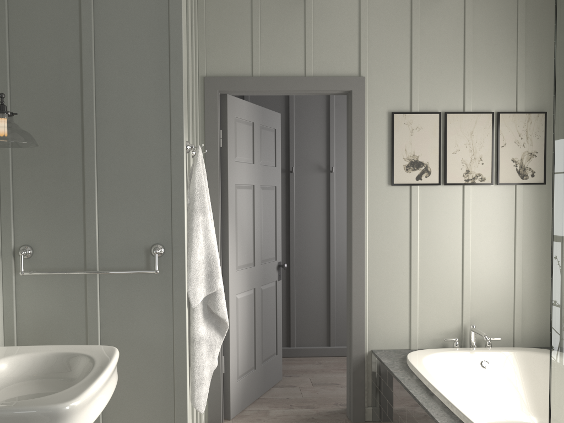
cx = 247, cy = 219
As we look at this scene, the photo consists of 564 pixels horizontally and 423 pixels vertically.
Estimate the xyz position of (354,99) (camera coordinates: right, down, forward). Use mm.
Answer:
(666, -748, 3040)

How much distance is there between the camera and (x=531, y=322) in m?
3.15

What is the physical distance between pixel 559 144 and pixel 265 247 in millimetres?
2365

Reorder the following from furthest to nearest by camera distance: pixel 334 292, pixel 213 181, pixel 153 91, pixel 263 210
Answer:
pixel 334 292, pixel 263 210, pixel 213 181, pixel 153 91

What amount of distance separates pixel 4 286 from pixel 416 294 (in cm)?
236

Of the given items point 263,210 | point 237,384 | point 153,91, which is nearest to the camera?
point 153,91

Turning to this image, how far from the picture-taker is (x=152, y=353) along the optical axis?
81.1 inches

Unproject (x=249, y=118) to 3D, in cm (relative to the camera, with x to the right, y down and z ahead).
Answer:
(1, -69, 334)

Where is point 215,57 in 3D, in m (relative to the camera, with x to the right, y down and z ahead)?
(-0.20, -1.01, 3.03)

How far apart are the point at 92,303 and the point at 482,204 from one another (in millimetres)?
2447

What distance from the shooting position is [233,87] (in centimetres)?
302

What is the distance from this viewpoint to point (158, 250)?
6.59ft

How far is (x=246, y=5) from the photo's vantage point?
3024 mm

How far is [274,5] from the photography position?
303 cm

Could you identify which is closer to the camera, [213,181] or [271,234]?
[213,181]

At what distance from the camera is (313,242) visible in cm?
441

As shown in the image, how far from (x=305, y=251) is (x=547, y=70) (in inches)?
89.5

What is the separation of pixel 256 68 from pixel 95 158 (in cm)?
141

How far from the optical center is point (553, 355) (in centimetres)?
142

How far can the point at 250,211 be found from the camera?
338 cm

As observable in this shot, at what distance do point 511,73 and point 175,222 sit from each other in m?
2.43

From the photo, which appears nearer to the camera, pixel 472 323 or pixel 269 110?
pixel 472 323

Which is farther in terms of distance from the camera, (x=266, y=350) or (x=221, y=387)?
(x=266, y=350)
